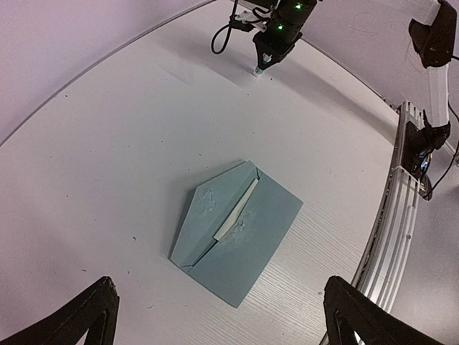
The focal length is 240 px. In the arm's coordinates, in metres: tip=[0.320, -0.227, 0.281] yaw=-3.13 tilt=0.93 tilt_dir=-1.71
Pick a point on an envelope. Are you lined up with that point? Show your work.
Envelope: at (247, 241)
Where the gripper would land if lowered straight down: (186, 286)
Offset right in the image ≈ 0.096 m
Offset up in the image ≈ 0.074 m
Image right, in the arm's axes = (cos(yaw), sin(yaw)) = (cos(-3.13), sin(-3.13)) = (-1.000, -0.012)
Image up, in the arm's axes = (-sin(yaw), cos(yaw)) = (0.012, -1.000)
Move = offset right × image right + offset up × image up = 0.096 × (-1.000, -0.012) + 0.074 × (0.012, -1.000) = (-0.095, -0.075) m
Target = tip + move = (0.320, -0.227) + (-0.095, -0.075) = (0.225, -0.302) m
Distance to move = √((-0.095)² + (-0.075)²) = 0.121 m
Lined up (within 0.02 m)? 0.121 ≥ 0.02, so no
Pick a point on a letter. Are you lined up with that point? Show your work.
Letter: at (236, 212)
Where the gripper would land if lowered straight down: (186, 286)
Offset right in the image ≈ 0.077 m
Offset up in the image ≈ 0.122 m
Image right, in the arm's axes = (cos(yaw), sin(yaw)) = (cos(-3.13), sin(-3.13)) = (-1.000, -0.012)
Image up, in the arm's axes = (-sin(yaw), cos(yaw)) = (0.012, -1.000)
Move = offset right × image right + offset up × image up = 0.077 × (-1.000, -0.012) + 0.122 × (0.012, -1.000) = (-0.076, -0.123) m
Target = tip + move = (0.320, -0.227) + (-0.076, -0.123) = (0.244, -0.350) m
Distance to move = √((-0.076)² + (-0.123)²) = 0.145 m
Lined up (within 0.02 m)? 0.145 ≥ 0.02, so no
